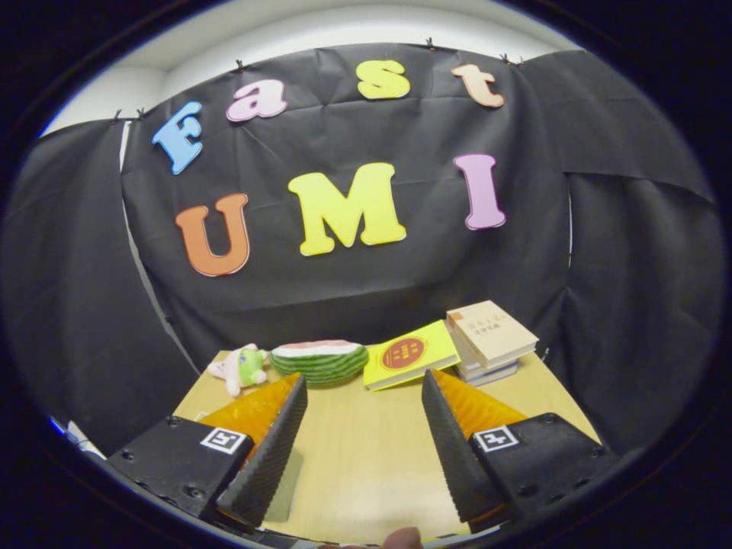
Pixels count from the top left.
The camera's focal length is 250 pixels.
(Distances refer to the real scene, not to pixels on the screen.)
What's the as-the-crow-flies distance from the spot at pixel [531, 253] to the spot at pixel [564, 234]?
approx 10.0 in
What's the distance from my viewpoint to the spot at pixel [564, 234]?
The depth is 32.5 in.
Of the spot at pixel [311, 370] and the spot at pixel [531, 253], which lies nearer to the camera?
The spot at pixel [311, 370], I think.
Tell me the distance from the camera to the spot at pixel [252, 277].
Close to 31.2 in.
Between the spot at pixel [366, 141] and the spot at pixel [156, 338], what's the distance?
Around 48.6 in, point to point.
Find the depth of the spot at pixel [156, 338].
About 29.2 in from the camera.
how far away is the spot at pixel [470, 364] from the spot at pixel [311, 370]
Straight line: 16.1 in.
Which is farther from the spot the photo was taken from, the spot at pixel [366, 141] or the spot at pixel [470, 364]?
That's the spot at pixel [366, 141].
